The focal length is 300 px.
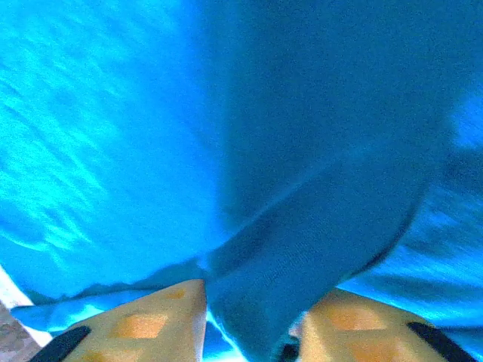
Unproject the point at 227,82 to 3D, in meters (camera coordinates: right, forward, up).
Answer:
(-0.005, 0.092, 0.031)

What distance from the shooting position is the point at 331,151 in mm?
81

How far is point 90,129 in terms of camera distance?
141 mm

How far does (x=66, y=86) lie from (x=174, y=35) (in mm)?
73

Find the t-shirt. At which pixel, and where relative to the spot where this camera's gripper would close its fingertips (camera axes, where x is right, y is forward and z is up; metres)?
(113, 150), offset (-0.063, 0.046, 0.050)

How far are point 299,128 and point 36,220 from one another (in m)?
0.24

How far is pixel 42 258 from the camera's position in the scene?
0.28m

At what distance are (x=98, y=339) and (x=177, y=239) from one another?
0.09m

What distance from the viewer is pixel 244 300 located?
0.09 m

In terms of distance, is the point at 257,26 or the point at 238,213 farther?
the point at 238,213

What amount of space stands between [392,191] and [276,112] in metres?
0.04

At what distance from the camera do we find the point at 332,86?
74 millimetres

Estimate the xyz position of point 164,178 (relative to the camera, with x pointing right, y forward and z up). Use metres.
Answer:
(-0.035, 0.130, 0.001)

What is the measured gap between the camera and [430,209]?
7.4 cm

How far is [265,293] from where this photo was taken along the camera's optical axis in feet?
0.27

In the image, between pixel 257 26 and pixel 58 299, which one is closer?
pixel 257 26

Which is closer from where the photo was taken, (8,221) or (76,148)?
(76,148)

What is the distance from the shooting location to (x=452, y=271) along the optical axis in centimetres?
8.3
